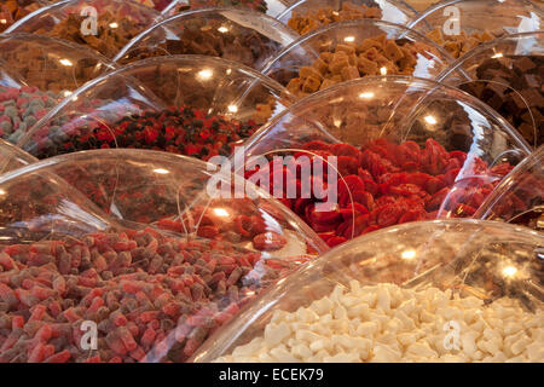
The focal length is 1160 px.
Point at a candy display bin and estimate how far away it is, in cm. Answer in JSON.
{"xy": [382, 156], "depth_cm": 158.6}
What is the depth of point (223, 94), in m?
1.889
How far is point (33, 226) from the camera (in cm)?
130.9
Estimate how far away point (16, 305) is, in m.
1.202
